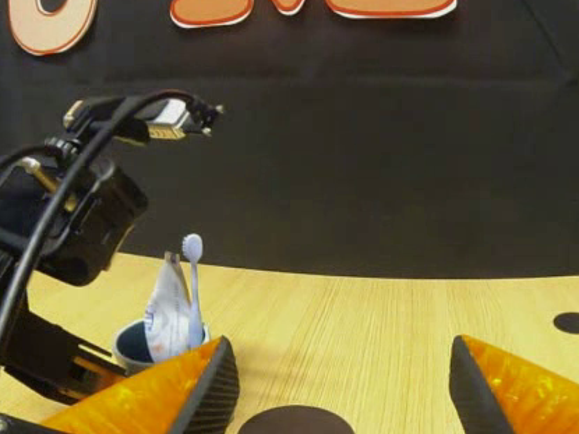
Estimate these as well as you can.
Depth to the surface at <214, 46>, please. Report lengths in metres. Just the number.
0.568

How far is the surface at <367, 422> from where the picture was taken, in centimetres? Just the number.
35.0

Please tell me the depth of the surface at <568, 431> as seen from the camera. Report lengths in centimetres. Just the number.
8.2

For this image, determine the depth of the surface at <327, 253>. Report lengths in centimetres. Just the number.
66.9

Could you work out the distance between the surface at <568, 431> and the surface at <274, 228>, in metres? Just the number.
0.603

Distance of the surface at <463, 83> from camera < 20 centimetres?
No

